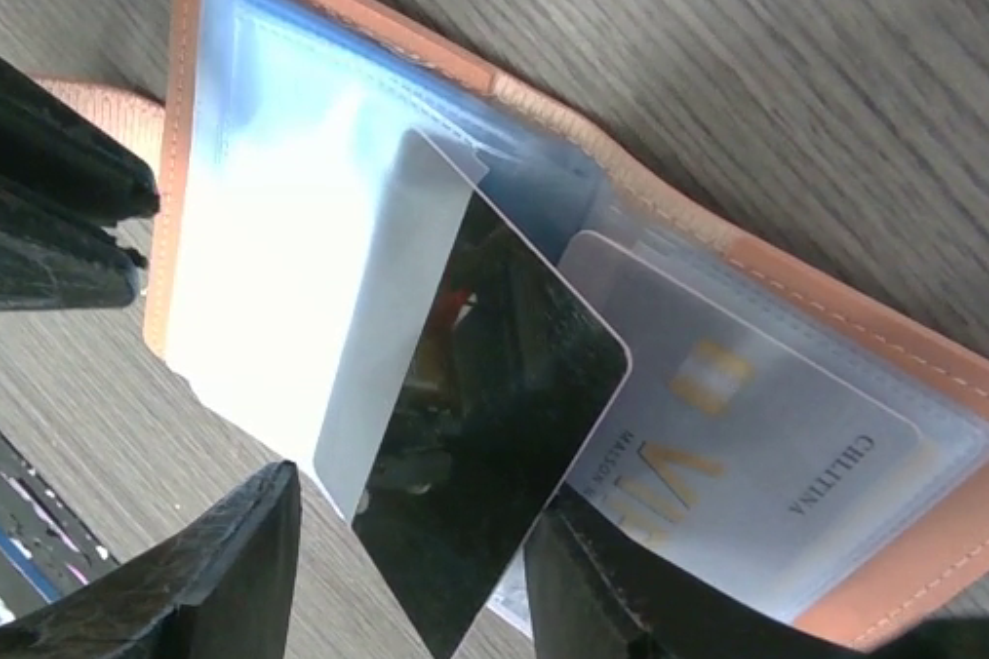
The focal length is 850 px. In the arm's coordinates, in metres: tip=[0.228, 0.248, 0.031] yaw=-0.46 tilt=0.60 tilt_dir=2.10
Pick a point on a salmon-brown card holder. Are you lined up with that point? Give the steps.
Salmon-brown card holder: pixel (954, 531)
Spot straight below the gripper: (408, 487)
Gap right in the picture ≈ 0.082 m
Gap up in the picture ≈ 0.013 m (measured in the arm's xy plane; from this camera angle, the point appears below the landing spot)
Picture right, in the arm's axes = (cos(yaw), sin(yaw)) = (cos(-0.46), sin(-0.46)) = (0.896, -0.444)
Picture up, in the arm's axes = (-sin(yaw), cos(yaw)) = (0.444, 0.896)
Move = gap right * picture right + gap up * picture up = 0.082 * (0.896, -0.444) + 0.013 * (0.444, 0.896) = (0.079, -0.025) m
Target = tip + move = (0.228, 0.248) + (0.079, -0.025) = (0.307, 0.223) m
Distance to move = sqrt(0.079^2 + (-0.025)^2) = 0.083 m
Lined up (within 0.02 m)? 0.083 >= 0.02, so no
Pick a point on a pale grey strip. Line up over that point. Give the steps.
Pale grey strip: pixel (393, 320)
Spot straight below the gripper: (408, 487)
Gap right in the picture ≈ -0.006 m
Gap up in the picture ≈ 0.028 m
Picture right, in the arm's axes = (cos(yaw), sin(yaw)) = (cos(-0.46), sin(-0.46)) = (0.896, -0.444)
Picture up, in the arm's axes = (-sin(yaw), cos(yaw)) = (0.444, 0.896)
Move = gap right * picture right + gap up * picture up = -0.006 * (0.896, -0.444) + 0.028 * (0.444, 0.896) = (0.007, 0.028) m
Target = tip + move = (0.228, 0.248) + (0.007, 0.028) = (0.235, 0.276) m
Distance to move = sqrt(0.007^2 + 0.028^2) = 0.029 m
Already lined up (within 0.02 m)? 0.029 >= 0.02, so no
